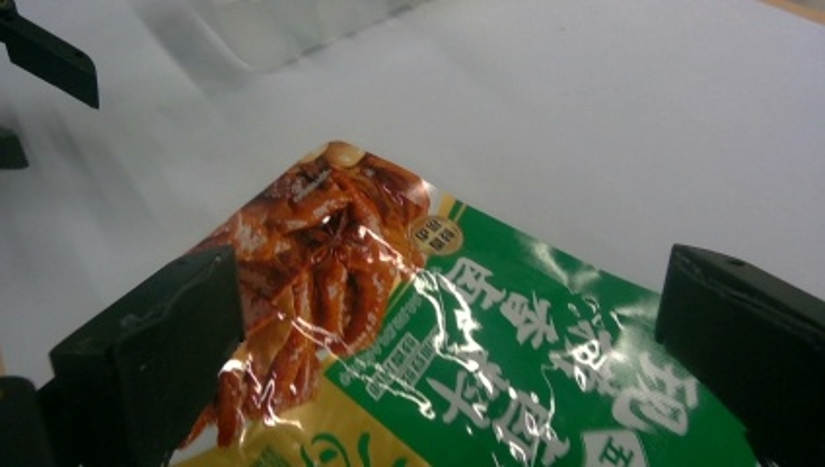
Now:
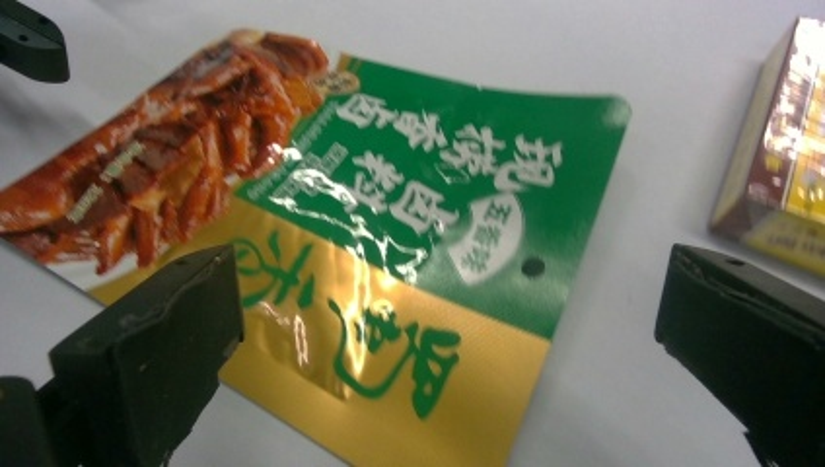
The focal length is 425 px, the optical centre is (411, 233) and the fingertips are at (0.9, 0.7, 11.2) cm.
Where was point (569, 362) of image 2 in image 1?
out of view
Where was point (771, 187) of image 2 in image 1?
out of view
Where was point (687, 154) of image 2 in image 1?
out of view
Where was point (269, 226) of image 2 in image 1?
[360, 425]
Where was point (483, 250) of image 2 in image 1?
out of view
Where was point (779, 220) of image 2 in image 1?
out of view
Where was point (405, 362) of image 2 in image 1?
out of view
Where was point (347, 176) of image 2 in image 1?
[447, 371]
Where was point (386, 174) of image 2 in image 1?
[490, 376]
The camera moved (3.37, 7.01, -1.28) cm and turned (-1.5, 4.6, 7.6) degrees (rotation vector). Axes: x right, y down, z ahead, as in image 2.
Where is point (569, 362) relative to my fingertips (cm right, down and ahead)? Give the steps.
Match in image 1: out of view, so can't triangulate
Depth ≈ 13.9 cm
Right of the camera = (x - centre x) * depth / focal length = (569 - 411) * 13.9 / 425 = 5.2 cm
Down from the camera = (y - centre y) * depth / focal length = (362 - 233) * 13.9 / 425 = 4.2 cm
Offset = (right, down, depth) - fingertips = (5.2, 4.2, 13.9) - (0.9, 0.7, 11.2) = (4.3, 3.5, 2.7) cm
Between the fingers? no
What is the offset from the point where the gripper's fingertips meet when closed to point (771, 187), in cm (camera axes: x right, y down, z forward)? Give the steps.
Match in image 1: out of view, so can't triangulate
Depth ≈ 14.5 cm
Right of the camera = (x - centre x) * depth / focal length = (771 - 411) * 14.5 / 425 = 12.3 cm
Down from the camera = (y - centre y) * depth / focal length = (187 - 233) * 14.5 / 425 = -1.6 cm
Offset = (right, down, depth) - fingertips = (12.3, -1.6, 14.5) - (0.9, 0.7, 11.2) = (11.4, -2.3, 3.3) cm
Between the fingers? no
